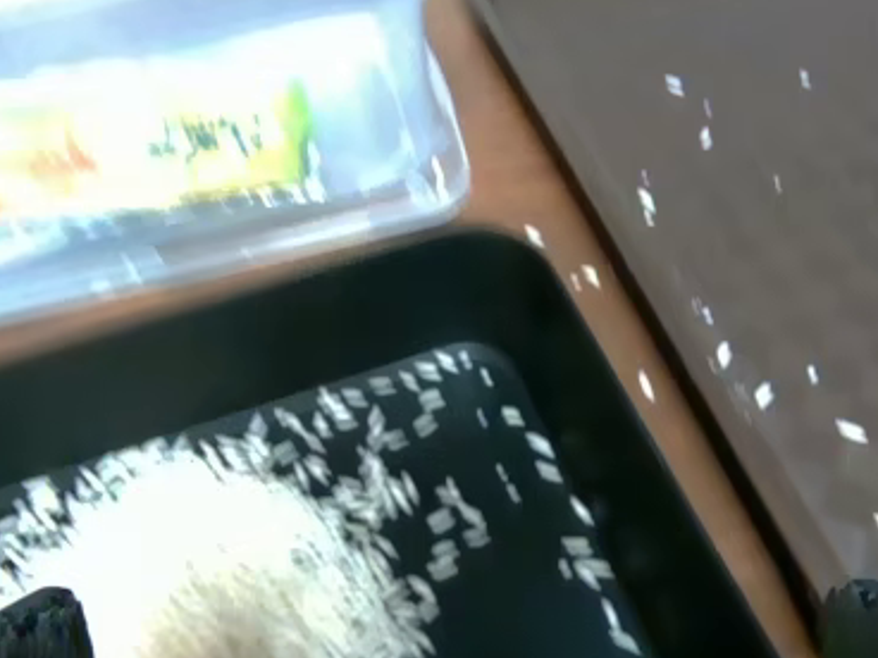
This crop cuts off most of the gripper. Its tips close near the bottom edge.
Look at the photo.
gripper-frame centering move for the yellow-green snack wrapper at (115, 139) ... 11.2 cm left and 2.3 cm up
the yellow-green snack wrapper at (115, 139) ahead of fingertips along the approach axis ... 19.2 cm
